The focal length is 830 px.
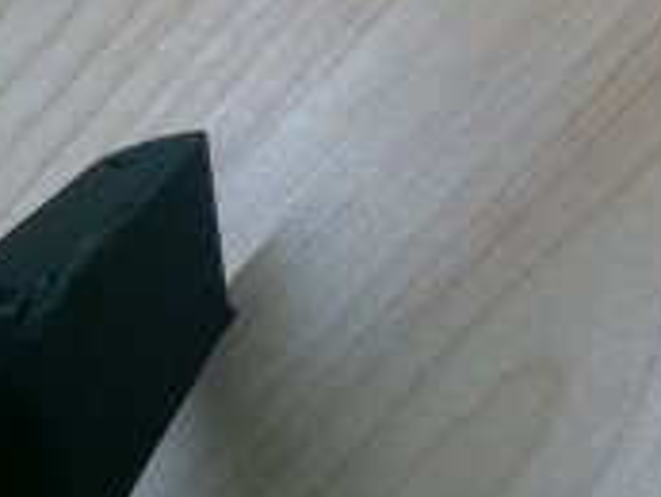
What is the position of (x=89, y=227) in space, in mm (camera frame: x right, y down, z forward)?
(-19, -2, 74)

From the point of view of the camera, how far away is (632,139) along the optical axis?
105mm

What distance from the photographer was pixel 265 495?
3.83 inches

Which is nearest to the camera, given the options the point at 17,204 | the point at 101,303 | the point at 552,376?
the point at 101,303

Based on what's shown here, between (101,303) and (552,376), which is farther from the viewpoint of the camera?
(552,376)

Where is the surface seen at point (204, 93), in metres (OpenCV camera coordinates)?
(-0.017, -0.022, 0.118)

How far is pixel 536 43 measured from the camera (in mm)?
112

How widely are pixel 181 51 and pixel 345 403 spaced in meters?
0.056

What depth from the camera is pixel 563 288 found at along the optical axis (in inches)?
3.91

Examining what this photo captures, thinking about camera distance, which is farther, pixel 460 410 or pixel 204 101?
pixel 204 101

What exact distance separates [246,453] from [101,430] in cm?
3.0

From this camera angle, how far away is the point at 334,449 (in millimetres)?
98

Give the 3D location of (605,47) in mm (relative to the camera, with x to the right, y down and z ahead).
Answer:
(38, -28, 110)

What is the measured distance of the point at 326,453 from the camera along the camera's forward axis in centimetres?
9.8

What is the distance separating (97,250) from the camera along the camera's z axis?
72mm

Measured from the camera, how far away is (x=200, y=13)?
0.123m

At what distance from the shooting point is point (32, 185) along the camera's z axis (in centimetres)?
11.7

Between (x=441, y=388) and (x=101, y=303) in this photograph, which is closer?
(x=101, y=303)

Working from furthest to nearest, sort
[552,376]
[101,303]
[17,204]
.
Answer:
[17,204]
[552,376]
[101,303]

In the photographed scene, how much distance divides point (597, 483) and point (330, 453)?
3.0cm

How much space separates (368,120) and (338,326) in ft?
0.093

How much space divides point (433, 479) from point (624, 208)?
4.0 centimetres
